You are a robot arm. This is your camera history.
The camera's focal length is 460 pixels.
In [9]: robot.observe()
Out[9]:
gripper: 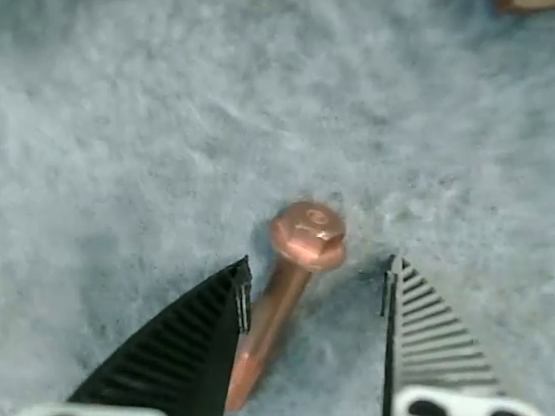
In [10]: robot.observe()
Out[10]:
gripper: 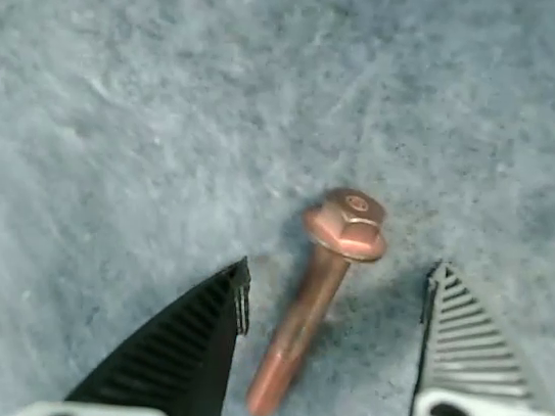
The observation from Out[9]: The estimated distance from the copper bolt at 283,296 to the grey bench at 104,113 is 6.9 cm.
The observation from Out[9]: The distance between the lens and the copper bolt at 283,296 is 12.6 cm.
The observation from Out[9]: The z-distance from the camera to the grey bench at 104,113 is 12.5 cm.
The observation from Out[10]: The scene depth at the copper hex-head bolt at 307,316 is 11.8 cm.
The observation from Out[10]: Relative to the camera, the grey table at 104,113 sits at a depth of 11.0 cm.
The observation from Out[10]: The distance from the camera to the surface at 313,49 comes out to 10.0 cm.
